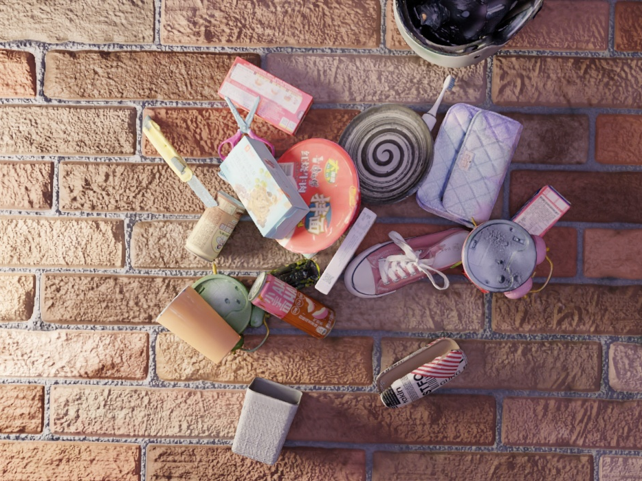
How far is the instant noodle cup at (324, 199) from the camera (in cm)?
105.7
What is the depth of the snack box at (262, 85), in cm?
110.5
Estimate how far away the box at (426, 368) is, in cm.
109.5
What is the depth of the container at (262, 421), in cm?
107.5
